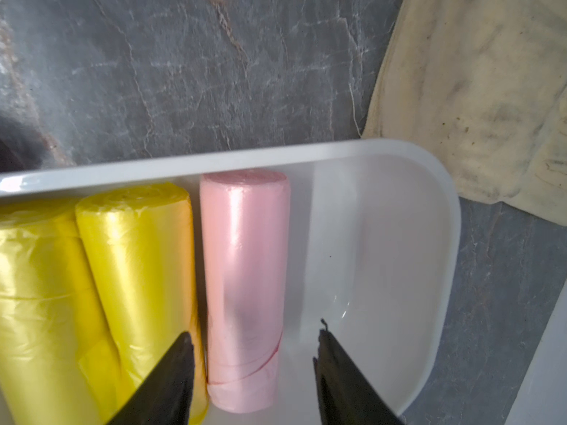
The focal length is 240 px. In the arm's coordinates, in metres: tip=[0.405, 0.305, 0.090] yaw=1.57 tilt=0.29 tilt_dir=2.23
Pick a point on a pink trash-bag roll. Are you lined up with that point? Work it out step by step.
Pink trash-bag roll: at (244, 261)
Where the gripper would land: (242, 309)
Error right in the picture ~ 0.001 m
Error up in the picture ~ 0.024 m
Picture right, in the arm's axes = (cos(yaw), sin(yaw)) = (cos(1.57), sin(1.57)) = (0.001, 1.000)
Picture up, in the arm's axes = (-sin(yaw), cos(yaw)) = (-1.000, 0.001)
Move = error right * picture right + error up * picture up = 0.001 * (0.001, 1.000) + 0.024 * (-1.000, 0.001) = (-0.024, 0.001) m
Goal = tip + move = (0.405, 0.305) + (-0.024, 0.001) = (0.381, 0.306) m
Distance to move = sqrt((-0.024)**2 + 0.001**2) = 0.024 m
Lined up (within 0.02 m)? 0.024 >= 0.02, so no
